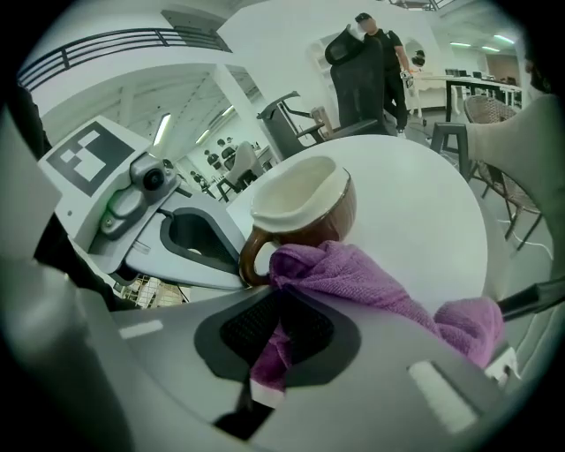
Between the point at column 274, row 160 and the point at column 375, row 149, the greater distance from the camera belongs to the point at column 274, row 160.
The actual distance between the point at column 375, row 149 and the point at column 211, row 204 is close to 31.1 centimeters.
Along the camera's viewing axis, the point at column 312, row 255 is 10.9 centimeters out.
The distance separating the point at column 312, row 255 and the point at column 231, row 122 is roughly 474.5 centimeters.
The point at column 185, row 259 and the point at column 383, row 250 are 17.9 centimeters apart.
From the viewpoint of this photo, the point at column 211, row 204 is 13.3 centimeters away.
The depth of the point at column 231, row 122 is 339.4 centimeters.
